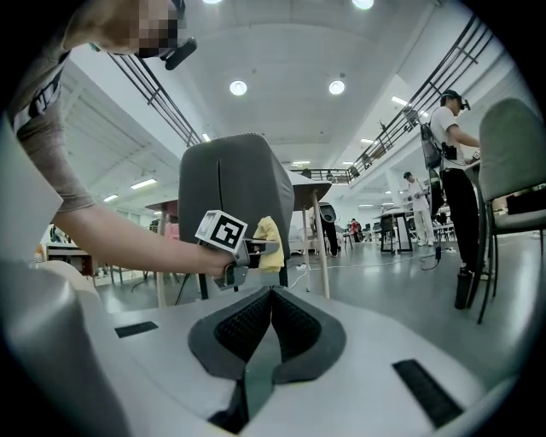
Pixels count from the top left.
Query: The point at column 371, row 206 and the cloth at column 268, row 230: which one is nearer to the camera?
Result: Closer: the cloth at column 268, row 230
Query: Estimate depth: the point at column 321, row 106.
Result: Roughly 448.2 centimetres from the viewpoint.
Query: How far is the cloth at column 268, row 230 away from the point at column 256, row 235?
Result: About 4.1 centimetres apart.
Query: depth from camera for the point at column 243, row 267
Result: 28.4 centimetres.
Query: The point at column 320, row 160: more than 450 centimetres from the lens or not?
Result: Yes.
